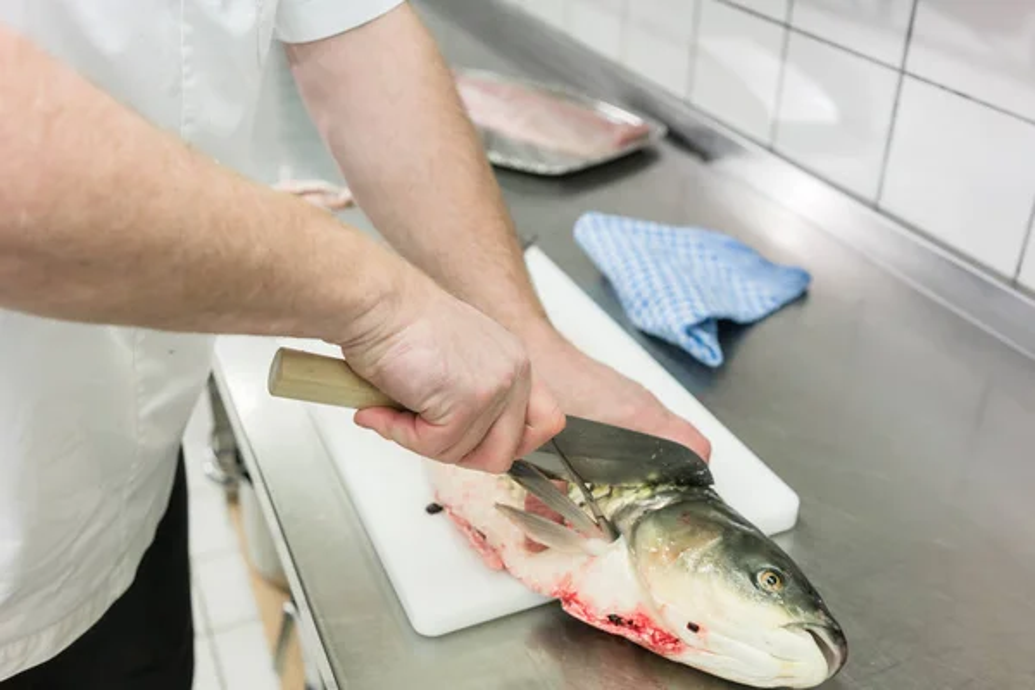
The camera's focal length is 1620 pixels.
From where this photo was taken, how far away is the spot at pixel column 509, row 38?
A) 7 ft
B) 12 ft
A
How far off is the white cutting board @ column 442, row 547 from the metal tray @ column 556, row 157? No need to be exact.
2 ft.
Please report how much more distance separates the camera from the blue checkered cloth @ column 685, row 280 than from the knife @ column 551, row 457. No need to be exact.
1 ft.
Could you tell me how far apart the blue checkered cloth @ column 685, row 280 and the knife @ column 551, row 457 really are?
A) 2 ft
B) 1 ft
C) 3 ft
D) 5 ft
B
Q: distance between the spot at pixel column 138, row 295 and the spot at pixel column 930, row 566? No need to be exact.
2 ft.
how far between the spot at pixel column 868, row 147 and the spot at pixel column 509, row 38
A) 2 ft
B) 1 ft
A
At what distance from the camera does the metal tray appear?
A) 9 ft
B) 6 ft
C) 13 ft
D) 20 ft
B
